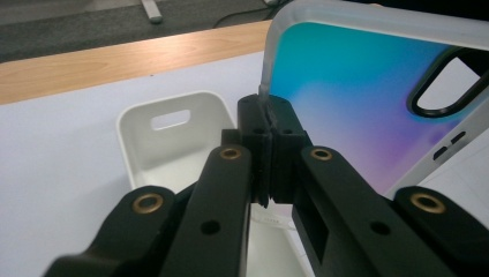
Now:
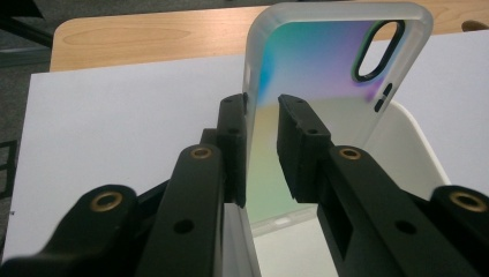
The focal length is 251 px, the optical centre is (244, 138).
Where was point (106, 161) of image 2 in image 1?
[48, 163]
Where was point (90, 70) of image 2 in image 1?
[25, 102]
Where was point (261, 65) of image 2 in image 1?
moved
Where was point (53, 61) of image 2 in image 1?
out of view
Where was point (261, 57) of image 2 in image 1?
moved
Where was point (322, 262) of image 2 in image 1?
hidden
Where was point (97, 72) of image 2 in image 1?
[31, 102]
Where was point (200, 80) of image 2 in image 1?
[116, 98]
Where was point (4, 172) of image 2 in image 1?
out of view
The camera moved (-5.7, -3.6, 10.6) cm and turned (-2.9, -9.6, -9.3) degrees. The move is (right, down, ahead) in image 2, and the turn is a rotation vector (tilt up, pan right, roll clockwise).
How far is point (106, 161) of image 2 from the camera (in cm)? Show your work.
In image 1: (48, 163)
Lens distortion: small
Corrected for the turn = (48, 163) rotated by (2.9, 9.6, 9.3) degrees = (108, 123)
Shift in y = 123 - 161 = -38 px
Pixels from centre = 123 - 138 = -15 px
Depth = (focal length · move down - pixels from centre · move ahead) / shift = (251 · (-3.6) - (-15) · 10.6) / (-38) = (-903.6 - (-159)) / (-38) = -744.6 / (-38) = 19.6 cm
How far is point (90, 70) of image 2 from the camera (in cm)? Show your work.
In image 1: (25, 102)
Lens distortion: small
Corrected for the turn = (25, 102) rotated by (2.9, 9.6, 9.3) degrees = (96, 66)
Shift in x = 96 - 90 = 6 px, too small to triangulate
Depth by eye ≈ 23.1 cm
